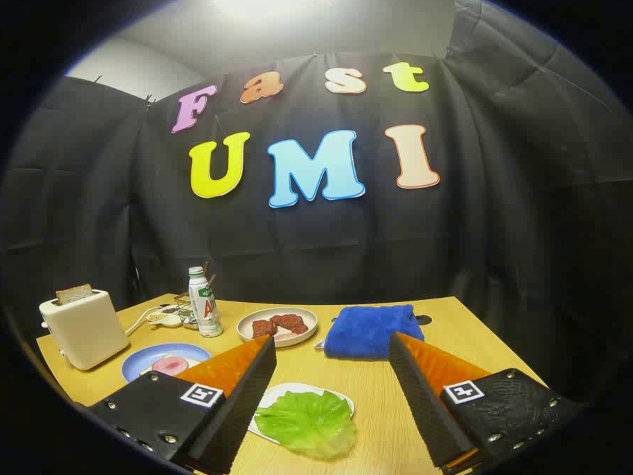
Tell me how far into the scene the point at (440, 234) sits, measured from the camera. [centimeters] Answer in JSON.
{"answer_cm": 74.1}
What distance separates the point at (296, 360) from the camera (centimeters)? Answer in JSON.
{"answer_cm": 40.1}
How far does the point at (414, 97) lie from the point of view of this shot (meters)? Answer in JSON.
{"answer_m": 0.738}
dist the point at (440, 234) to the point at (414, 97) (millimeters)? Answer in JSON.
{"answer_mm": 677}
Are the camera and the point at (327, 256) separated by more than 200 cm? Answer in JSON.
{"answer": false}
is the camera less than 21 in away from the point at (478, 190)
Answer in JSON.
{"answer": false}
